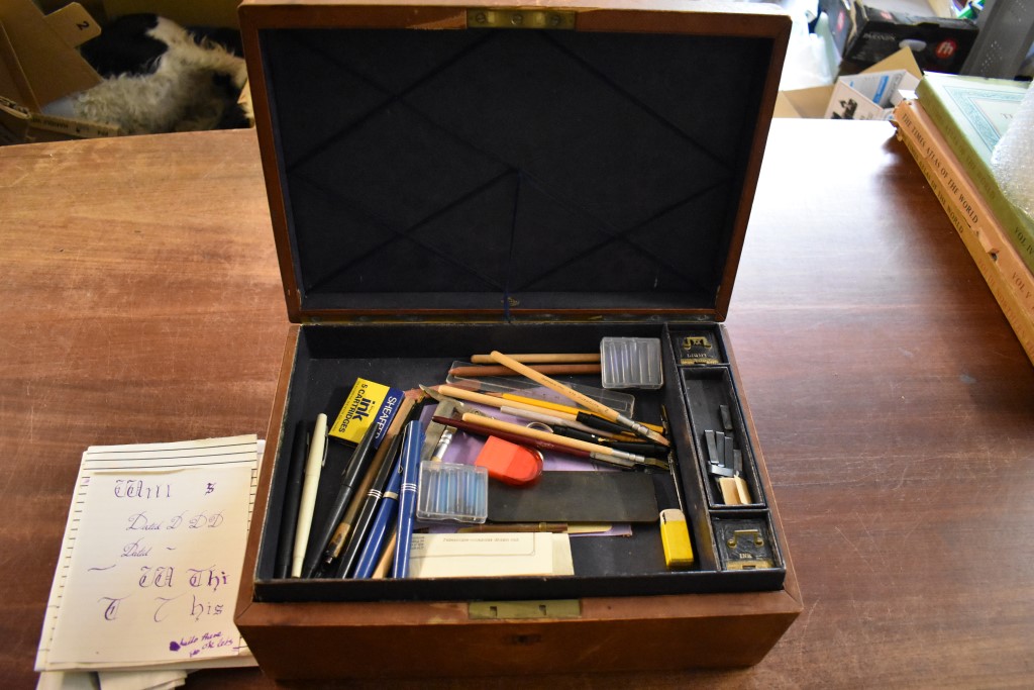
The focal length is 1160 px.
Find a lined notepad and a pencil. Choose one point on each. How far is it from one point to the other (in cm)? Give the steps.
Lined notepad: at (152, 559), depth ≈ 79.5 cm
Pencil: at (536, 442), depth ≈ 82.1 cm
Offset in the image plane ≈ 27.6 cm
Depth offset = 82.1 - 79.5 = 2.6 cm
Straight-line distance = √(offset in the image plane² + depth offset²) = √(27.6² + 2.6²) = 27.7 cm
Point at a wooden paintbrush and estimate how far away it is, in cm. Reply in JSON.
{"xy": [580, 399], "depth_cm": 84.9}
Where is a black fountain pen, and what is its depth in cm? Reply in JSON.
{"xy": [342, 499], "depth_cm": 77.8}
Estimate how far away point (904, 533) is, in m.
0.834
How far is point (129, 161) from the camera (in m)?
1.097
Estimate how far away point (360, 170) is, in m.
0.806
